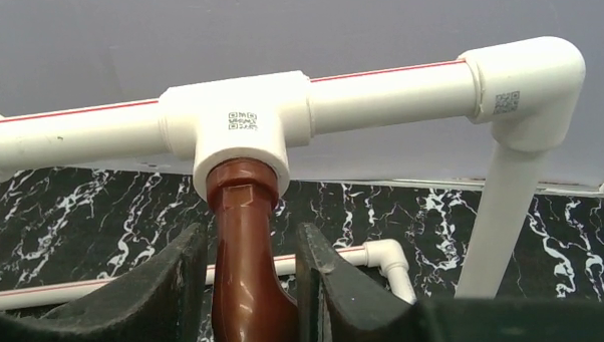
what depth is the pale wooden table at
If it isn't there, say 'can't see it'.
can't see it
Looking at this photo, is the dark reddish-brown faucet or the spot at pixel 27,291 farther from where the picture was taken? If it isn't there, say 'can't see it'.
The spot at pixel 27,291.
